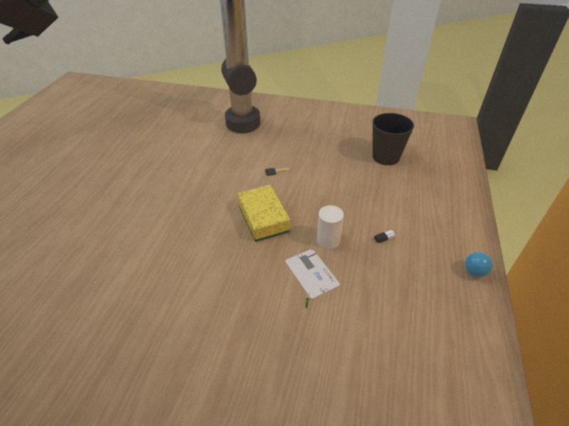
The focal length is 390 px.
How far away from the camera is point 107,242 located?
0.689 metres

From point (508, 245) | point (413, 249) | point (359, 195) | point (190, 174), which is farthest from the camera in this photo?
point (508, 245)

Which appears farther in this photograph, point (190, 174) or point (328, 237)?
point (190, 174)

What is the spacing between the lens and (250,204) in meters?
0.707

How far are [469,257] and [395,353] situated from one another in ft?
0.666

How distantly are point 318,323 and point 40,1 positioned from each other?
2.254 feet

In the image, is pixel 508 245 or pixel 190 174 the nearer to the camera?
pixel 190 174

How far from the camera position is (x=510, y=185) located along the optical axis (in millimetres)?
2169

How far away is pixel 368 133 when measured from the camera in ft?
3.056

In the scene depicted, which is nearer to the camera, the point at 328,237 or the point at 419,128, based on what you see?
the point at 328,237

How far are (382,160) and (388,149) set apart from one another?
0.036 metres

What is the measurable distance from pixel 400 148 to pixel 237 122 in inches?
14.68

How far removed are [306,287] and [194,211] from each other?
0.269 meters

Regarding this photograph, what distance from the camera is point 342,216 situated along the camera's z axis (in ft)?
2.098

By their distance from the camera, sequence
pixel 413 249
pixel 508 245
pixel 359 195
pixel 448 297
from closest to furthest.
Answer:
pixel 448 297 < pixel 413 249 < pixel 359 195 < pixel 508 245

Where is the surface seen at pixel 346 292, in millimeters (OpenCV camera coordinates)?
(97, 123, 610)

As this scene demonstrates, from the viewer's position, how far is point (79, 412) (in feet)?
1.596

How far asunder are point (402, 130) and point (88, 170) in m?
0.675

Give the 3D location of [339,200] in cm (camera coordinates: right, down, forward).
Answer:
(10.7, -2.4, 76.2)

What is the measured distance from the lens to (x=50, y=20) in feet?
2.298

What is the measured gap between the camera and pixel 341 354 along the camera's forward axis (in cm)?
53.8

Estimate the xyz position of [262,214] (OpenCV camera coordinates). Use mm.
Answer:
(-39, 2, 689)

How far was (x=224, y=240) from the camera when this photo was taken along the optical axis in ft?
2.265
